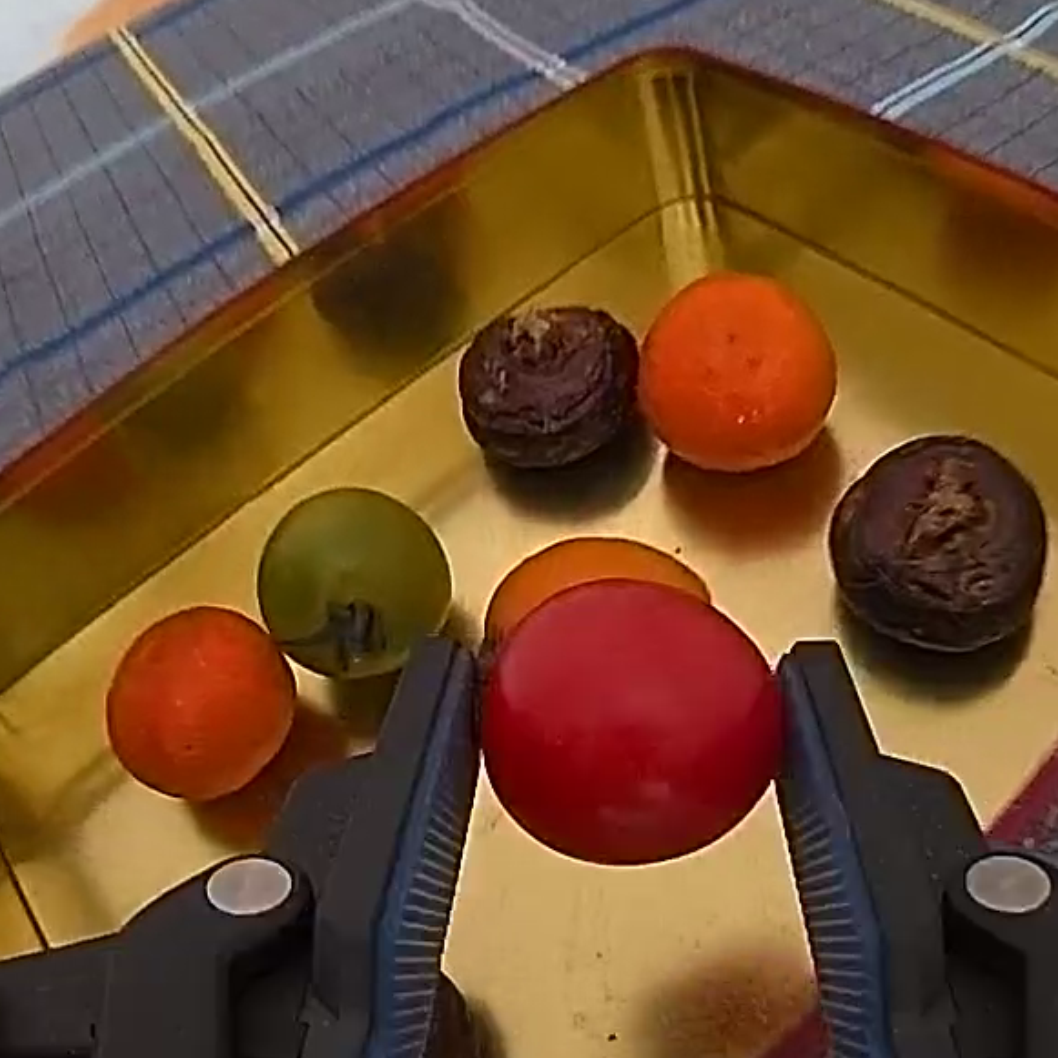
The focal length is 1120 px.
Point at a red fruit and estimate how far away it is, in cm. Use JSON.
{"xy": [630, 760], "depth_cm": 10.6}
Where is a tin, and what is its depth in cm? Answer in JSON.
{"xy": [813, 177], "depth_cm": 25.5}
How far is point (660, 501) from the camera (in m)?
0.232
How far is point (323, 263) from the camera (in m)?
0.235
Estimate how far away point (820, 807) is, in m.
0.097
